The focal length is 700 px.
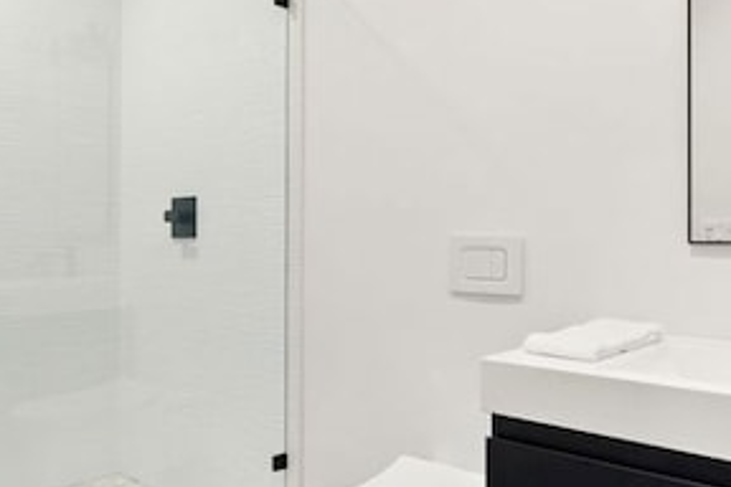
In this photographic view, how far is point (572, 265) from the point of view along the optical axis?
1.62 meters

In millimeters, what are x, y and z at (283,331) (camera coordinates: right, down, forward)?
(-259, 291, 2372)

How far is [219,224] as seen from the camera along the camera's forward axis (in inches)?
95.4

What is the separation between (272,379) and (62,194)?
2.89 ft

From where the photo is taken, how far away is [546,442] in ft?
3.98

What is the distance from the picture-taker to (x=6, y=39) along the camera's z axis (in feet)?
7.14

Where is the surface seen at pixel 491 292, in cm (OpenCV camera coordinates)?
(33, 13, 177)

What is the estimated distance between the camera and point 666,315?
146 centimetres

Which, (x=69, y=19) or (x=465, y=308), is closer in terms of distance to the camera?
(x=465, y=308)

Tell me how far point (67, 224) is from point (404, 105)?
114 cm

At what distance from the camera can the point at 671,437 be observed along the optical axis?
1.04m

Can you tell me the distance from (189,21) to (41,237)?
0.87 metres

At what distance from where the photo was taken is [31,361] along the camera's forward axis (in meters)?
2.23

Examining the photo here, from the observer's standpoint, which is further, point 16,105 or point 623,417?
point 16,105

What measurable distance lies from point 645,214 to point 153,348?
169 centimetres

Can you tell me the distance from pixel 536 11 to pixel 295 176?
98 cm

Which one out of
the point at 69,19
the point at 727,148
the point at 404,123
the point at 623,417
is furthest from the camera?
the point at 69,19

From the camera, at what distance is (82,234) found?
7.71 ft

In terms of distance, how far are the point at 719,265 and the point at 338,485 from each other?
134 cm

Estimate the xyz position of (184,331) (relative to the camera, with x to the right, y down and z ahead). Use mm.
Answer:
(-594, 295, 2448)

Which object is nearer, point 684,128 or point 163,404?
point 684,128

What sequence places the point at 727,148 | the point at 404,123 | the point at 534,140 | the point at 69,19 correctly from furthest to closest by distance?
the point at 69,19
the point at 404,123
the point at 534,140
the point at 727,148

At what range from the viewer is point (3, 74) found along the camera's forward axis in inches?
85.1
